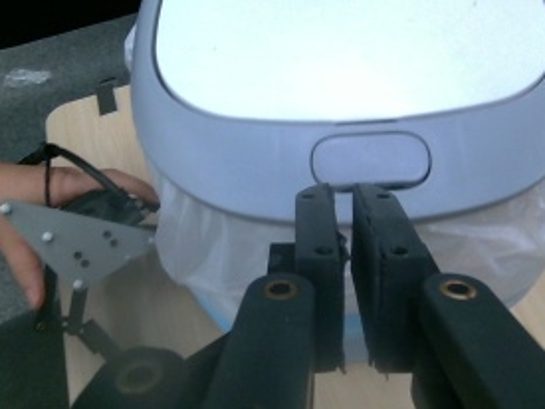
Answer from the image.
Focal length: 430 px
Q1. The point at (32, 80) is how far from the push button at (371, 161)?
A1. 161.8 centimeters

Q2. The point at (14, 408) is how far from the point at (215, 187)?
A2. 40.7 centimeters

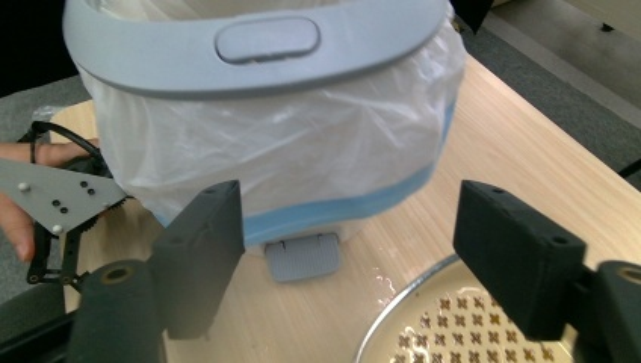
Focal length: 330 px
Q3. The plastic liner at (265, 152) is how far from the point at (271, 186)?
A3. 2.4 centimeters

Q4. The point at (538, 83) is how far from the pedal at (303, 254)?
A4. 153.1 centimeters

